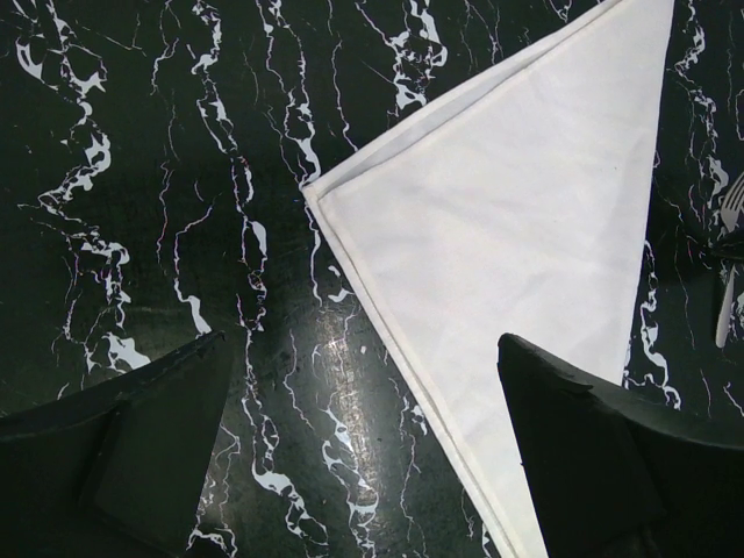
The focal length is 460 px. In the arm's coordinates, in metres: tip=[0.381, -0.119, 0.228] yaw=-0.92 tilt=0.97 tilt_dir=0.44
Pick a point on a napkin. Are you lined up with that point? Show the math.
Napkin: pixel (486, 220)
Where the gripper would land if lowered vertically: (289, 327)
Error right in the picture ≈ 0.170 m
Error up in the picture ≈ 0.097 m
Picture right, in the arm's axes = (cos(yaw), sin(yaw)) = (cos(-0.92), sin(-0.92)) = (0.606, -0.796)
Picture up, in the arm's axes = (-sin(yaw), cos(yaw)) = (0.796, 0.606)
Move = error right × picture right + error up × picture up = 0.170 × (0.606, -0.796) + 0.097 × (0.796, 0.606) = (0.180, -0.077) m
Target = tip + move = (0.381, -0.119) + (0.180, -0.077) = (0.561, -0.196) m
Length of the move = √(0.180² + (-0.077)²) = 0.196 m
Lined up (within 0.02 m)? 0.196 ≥ 0.02, so no
